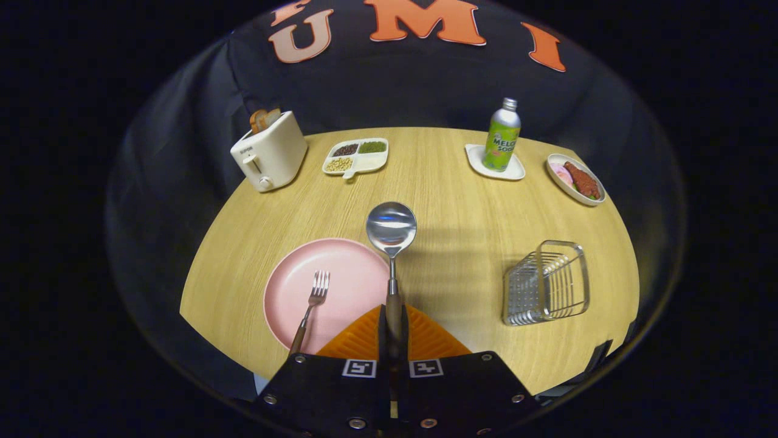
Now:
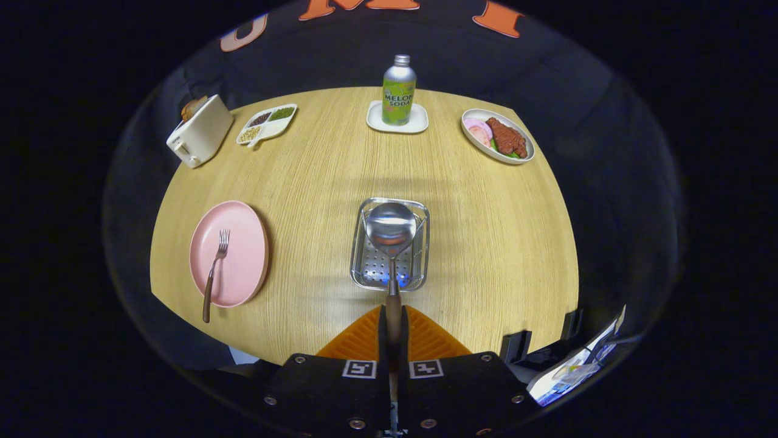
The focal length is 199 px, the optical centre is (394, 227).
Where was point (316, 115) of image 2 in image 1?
[413, 154]
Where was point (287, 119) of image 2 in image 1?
[382, 154]
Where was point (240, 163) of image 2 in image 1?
[332, 196]
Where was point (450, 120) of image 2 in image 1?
[536, 165]
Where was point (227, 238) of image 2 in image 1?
[326, 281]
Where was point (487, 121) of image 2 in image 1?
[565, 166]
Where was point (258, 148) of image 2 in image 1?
[353, 181]
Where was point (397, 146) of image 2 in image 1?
[506, 193]
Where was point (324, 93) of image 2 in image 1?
[408, 132]
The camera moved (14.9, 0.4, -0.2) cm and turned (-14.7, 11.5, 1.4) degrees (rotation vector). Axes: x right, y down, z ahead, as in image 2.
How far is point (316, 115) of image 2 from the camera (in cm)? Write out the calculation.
Same point in image 1: (413, 154)
Lens distortion: too large to triangulate
Depth by eye ≈ 40.0 cm
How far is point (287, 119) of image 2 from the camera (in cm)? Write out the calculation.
Same point in image 1: (382, 154)
Lens distortion: too large to triangulate
Depth by eye ≈ 37.0 cm
